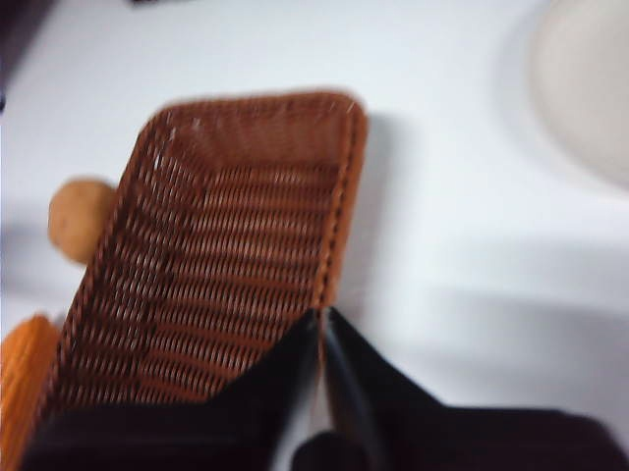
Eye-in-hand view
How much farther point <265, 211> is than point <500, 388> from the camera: 9.3 cm.
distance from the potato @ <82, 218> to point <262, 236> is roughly 14.2 cm
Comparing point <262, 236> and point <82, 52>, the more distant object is point <82, 52>.
